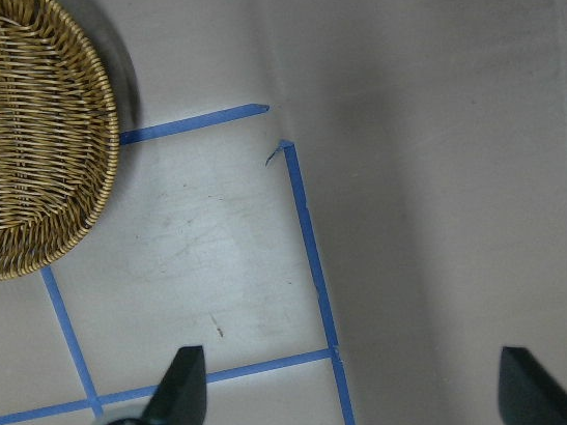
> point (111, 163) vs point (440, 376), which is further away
Point (440, 376).
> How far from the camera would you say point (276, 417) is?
0.470 metres.
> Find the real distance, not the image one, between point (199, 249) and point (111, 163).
0.106 metres.
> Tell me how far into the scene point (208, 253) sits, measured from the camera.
0.430 metres.
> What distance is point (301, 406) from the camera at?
0.467 metres.
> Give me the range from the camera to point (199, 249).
0.429 metres.
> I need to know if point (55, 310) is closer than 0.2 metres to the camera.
No.
